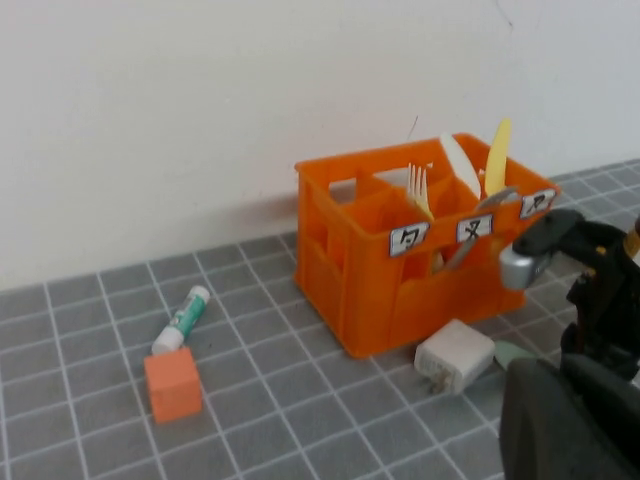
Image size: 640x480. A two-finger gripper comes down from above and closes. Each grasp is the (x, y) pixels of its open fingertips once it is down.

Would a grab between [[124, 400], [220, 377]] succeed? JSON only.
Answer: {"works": true}

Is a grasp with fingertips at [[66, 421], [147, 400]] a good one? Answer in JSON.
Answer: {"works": false, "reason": "finger_hits_object"}

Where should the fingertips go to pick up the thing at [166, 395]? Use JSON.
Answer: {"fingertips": [[136, 402], [211, 382]]}

